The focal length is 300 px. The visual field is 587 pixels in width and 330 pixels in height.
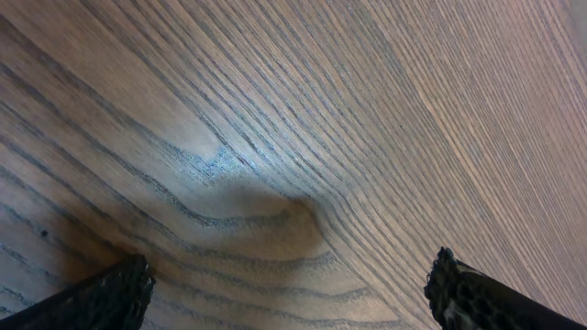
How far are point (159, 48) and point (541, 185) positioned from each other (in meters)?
0.262

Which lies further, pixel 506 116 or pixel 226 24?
pixel 506 116

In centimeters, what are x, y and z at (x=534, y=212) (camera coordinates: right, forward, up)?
(17.6, 21.5, -3.4)

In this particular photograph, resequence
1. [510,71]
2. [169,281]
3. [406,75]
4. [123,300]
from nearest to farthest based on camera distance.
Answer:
[123,300], [169,281], [406,75], [510,71]

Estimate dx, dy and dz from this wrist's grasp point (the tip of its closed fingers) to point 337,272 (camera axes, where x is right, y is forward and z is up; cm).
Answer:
(2.1, 4.2, -1.6)

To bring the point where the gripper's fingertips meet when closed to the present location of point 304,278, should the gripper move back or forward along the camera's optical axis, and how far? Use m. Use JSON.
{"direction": "forward", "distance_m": 0.034}

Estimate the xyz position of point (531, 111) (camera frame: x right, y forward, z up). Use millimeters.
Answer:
(164, 204, 38)

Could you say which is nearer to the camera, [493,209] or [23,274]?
[23,274]

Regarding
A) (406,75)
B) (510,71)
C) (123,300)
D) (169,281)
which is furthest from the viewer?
(510,71)

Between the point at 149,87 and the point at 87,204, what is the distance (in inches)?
1.64

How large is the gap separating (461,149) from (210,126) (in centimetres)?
14.3

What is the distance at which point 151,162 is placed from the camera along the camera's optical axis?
3.88 inches

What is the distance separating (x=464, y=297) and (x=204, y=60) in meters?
0.108

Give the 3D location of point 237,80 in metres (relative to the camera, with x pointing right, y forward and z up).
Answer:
(-0.021, 0.110, 0.032)

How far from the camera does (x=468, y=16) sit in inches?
6.54

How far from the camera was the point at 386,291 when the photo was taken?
15.2 cm

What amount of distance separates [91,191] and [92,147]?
14mm

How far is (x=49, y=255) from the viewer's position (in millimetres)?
88

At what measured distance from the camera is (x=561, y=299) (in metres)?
0.246

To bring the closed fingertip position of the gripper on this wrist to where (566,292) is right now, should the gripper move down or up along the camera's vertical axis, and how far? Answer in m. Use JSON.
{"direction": "down", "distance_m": 0.073}

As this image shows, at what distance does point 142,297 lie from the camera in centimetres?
9.3

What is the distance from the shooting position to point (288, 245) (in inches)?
4.88

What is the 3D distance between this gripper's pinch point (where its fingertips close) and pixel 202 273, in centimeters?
3.6

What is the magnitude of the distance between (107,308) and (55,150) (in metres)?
0.048

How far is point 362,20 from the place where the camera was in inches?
5.24

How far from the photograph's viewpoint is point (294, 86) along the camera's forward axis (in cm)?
12.0
